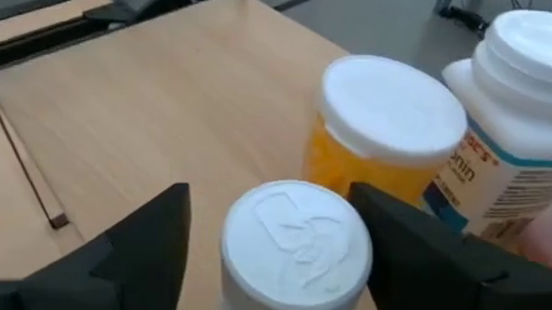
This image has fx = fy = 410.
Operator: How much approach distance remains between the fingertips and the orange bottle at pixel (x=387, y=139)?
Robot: 1.1 centimetres
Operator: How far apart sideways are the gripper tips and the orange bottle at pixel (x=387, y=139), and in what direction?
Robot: 3.4 centimetres right
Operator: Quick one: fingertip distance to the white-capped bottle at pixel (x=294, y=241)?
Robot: 2.4 centimetres
